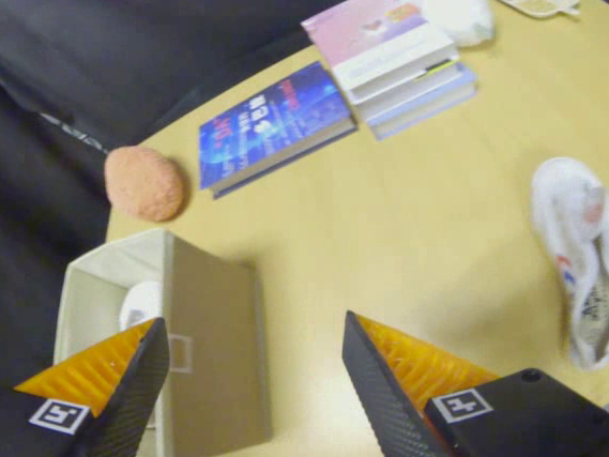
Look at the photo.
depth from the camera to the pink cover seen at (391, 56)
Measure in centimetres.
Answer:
about 38.5 cm
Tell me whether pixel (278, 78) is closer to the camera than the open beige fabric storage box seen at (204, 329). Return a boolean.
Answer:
false
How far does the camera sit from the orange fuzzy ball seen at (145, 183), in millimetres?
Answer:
about 544 mm
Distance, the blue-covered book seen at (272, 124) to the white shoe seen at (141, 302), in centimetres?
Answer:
about 35.4 cm
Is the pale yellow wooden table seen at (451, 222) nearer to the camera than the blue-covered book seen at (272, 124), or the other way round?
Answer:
the pale yellow wooden table
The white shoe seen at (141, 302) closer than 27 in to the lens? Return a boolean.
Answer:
true
